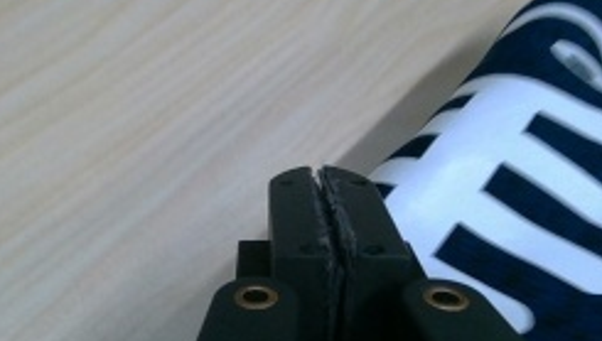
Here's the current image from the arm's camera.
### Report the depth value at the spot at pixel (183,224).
From the look of it, the spot at pixel (183,224) is 0.176 m from the camera.

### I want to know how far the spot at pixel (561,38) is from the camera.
Along the camera's viewing axis, the spot at pixel (561,38) is 0.192 m out.

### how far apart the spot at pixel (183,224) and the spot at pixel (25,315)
Between the spot at pixel (183,224) and the spot at pixel (25,315), the distance is 0.055 m.

